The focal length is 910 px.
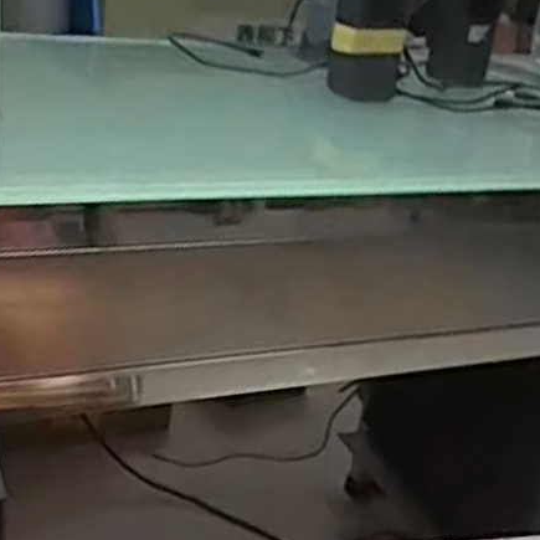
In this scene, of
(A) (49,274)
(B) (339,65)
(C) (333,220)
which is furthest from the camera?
(B) (339,65)

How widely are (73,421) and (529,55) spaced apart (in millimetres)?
933

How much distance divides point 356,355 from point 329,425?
0.950 meters

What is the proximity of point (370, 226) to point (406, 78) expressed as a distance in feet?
1.463

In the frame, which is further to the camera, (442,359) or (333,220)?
(442,359)

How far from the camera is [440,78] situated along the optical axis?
1.091m

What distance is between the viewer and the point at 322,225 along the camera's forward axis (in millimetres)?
636

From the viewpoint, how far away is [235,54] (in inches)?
44.65

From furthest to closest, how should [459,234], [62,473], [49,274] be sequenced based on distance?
[62,473] > [459,234] > [49,274]

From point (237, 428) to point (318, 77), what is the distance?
2.580 feet

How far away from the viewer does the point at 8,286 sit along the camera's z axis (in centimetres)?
55.5

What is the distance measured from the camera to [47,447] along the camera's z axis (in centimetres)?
153.1

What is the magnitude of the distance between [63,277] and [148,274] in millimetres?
58

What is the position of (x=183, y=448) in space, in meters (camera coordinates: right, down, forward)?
(-0.153, 0.315, 1.589)

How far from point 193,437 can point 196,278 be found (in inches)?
40.09

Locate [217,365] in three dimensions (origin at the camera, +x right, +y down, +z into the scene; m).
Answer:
(-0.037, 0.067, 0.634)

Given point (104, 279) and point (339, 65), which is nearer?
point (104, 279)

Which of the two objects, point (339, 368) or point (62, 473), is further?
point (62, 473)

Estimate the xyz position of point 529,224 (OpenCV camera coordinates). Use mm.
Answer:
(202, -36, 727)

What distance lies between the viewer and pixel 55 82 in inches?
40.03

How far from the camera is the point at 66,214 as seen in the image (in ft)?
1.746

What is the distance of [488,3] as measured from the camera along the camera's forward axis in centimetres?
105.3

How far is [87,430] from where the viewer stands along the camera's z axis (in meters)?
1.538
